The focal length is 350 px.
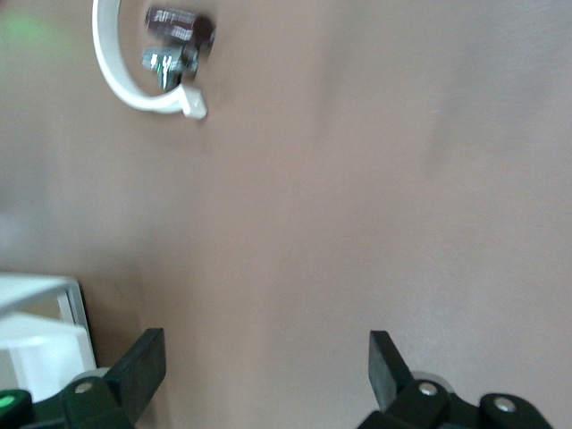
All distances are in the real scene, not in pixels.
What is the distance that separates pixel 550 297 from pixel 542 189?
75mm

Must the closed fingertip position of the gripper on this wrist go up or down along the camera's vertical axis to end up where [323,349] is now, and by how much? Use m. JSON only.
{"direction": "down", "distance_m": 0.061}

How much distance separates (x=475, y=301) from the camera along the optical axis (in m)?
0.258

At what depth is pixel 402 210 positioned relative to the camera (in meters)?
0.271

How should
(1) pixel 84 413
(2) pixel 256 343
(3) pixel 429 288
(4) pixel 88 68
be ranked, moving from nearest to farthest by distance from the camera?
(1) pixel 84 413
(3) pixel 429 288
(2) pixel 256 343
(4) pixel 88 68

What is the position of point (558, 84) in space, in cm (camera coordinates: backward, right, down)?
(-21.4, 16.8, -8.3)

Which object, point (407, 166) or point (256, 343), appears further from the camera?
point (256, 343)

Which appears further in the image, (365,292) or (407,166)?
(365,292)

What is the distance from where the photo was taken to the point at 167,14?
1.022 feet

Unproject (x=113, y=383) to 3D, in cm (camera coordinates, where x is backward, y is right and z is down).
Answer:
(-11.3, -5.8, 5.4)

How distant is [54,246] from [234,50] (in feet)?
1.321

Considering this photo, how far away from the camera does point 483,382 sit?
265 millimetres

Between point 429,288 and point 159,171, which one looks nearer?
point 429,288

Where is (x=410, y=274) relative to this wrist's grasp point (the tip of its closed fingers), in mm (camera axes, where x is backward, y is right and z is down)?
(-112, 108, -17)

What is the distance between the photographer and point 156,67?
33.8 cm

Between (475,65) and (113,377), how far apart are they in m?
0.269

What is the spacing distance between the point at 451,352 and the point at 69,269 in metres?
0.504

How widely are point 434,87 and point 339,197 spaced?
10.8 cm

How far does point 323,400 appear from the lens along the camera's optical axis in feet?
1.102

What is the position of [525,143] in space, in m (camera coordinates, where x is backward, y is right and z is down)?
(-0.227, 0.156, -0.050)

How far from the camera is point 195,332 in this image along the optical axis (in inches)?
15.82

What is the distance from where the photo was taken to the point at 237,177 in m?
0.336

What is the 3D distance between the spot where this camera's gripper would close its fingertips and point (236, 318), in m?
0.214

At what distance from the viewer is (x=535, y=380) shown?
0.816 ft

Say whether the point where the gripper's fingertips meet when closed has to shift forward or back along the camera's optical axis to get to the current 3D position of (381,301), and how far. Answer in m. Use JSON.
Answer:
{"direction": "forward", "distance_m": 0.127}

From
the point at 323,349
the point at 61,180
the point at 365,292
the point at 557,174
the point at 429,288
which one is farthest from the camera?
the point at 61,180

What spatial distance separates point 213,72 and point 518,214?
0.926ft
